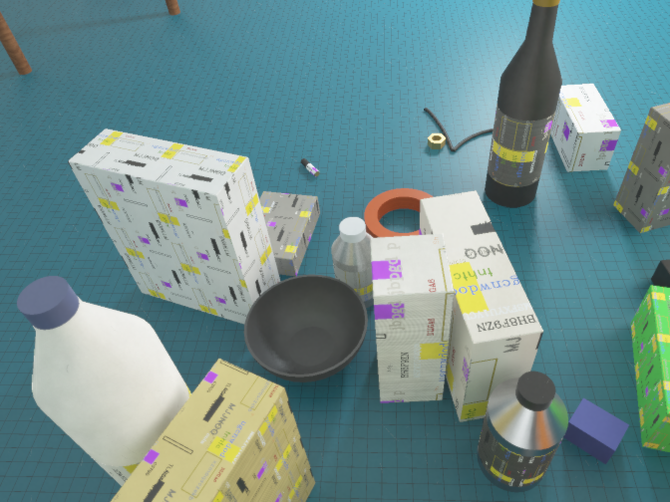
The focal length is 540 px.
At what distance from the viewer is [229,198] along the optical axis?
544 millimetres

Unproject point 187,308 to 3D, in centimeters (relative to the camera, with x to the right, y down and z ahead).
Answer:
(-19.4, 7.5, 71.9)

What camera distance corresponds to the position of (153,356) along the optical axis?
1.272 feet

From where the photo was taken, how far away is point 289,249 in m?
0.725

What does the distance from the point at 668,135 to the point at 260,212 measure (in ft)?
1.623

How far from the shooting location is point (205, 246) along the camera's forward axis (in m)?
0.594

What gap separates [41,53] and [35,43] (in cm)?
6.6

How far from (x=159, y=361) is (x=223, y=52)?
97.3 centimetres

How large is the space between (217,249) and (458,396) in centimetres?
30.0

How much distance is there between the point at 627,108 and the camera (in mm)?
933

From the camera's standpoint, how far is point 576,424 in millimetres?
528

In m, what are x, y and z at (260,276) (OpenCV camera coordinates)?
(-0.088, 0.030, 0.647)

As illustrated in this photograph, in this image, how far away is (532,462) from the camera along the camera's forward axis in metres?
0.468

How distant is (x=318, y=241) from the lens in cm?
78.0

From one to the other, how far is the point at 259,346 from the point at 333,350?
87 mm

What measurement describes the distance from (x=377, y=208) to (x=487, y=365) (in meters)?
0.340

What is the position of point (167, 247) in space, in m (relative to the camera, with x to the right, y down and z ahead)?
(-0.193, -0.004, 0.629)

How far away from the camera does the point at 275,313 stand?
67.0 cm
